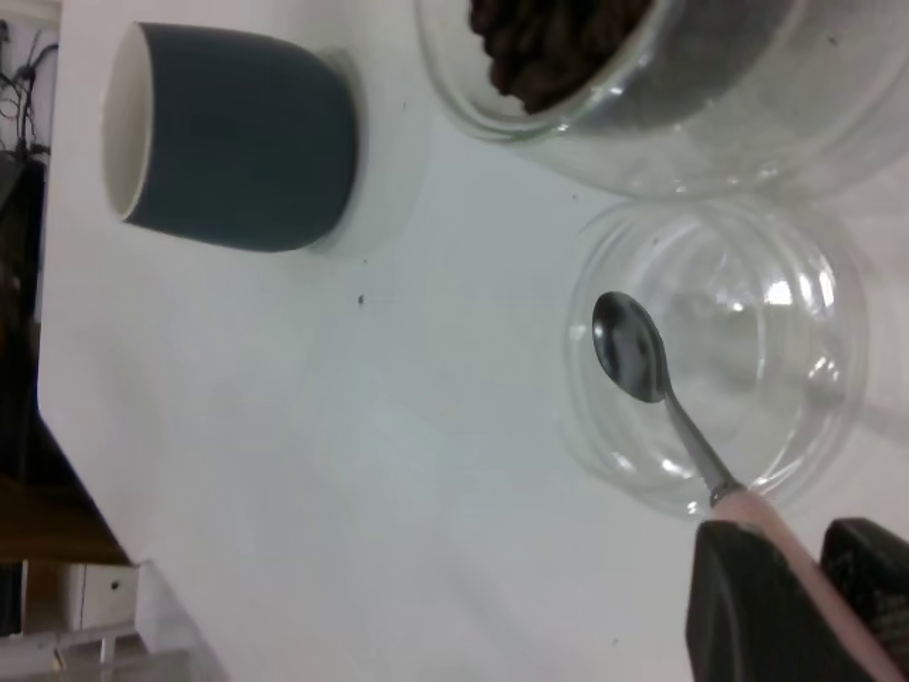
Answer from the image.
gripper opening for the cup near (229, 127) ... 11.2 centimeters
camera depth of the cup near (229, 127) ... 34.0 centimeters
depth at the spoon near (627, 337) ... 21.5 centimeters
